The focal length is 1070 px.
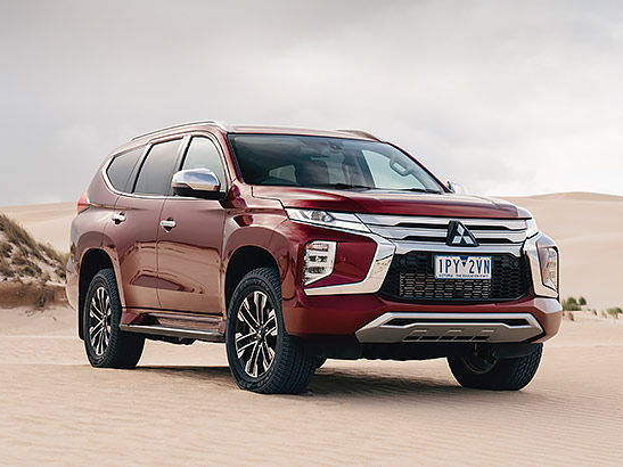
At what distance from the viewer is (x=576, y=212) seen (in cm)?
5805

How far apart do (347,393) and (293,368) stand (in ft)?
3.27

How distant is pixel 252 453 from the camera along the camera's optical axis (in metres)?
5.76

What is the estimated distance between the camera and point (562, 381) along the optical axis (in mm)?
10389

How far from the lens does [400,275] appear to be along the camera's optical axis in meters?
7.44

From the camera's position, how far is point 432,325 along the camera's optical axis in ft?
24.4

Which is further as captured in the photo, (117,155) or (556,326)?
(117,155)

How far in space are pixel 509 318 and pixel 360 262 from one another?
128cm

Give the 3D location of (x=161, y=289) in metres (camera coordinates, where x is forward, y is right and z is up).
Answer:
(9.20, -1.29, -0.48)

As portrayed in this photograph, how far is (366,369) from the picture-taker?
1123 centimetres

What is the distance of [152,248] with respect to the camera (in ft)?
30.4

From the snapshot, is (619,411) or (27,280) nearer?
(619,411)

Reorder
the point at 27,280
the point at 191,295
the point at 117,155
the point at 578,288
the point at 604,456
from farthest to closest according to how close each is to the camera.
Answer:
the point at 578,288 → the point at 27,280 → the point at 117,155 → the point at 191,295 → the point at 604,456

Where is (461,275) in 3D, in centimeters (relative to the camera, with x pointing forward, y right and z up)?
(760, 107, -30)

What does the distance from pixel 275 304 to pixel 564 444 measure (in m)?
2.26

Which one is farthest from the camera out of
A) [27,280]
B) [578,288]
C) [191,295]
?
[578,288]

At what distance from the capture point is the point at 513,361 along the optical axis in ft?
29.1

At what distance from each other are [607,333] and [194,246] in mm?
14074

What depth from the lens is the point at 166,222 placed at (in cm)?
902

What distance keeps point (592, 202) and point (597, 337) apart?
148ft

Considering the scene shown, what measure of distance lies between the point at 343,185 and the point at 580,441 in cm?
290

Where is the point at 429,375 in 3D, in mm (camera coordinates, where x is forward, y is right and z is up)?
(10734, 1189, -1424)

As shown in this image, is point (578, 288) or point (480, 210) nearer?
point (480, 210)
